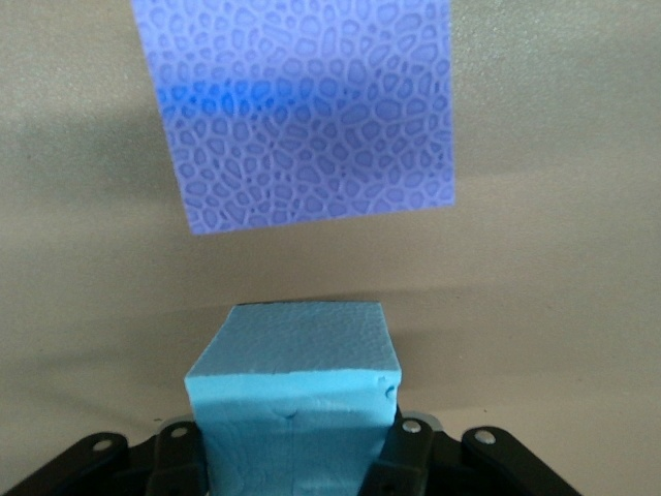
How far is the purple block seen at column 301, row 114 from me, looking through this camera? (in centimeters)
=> 12
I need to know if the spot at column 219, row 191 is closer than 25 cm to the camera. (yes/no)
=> Yes
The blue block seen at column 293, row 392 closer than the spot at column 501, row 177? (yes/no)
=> Yes
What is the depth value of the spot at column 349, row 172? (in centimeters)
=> 13
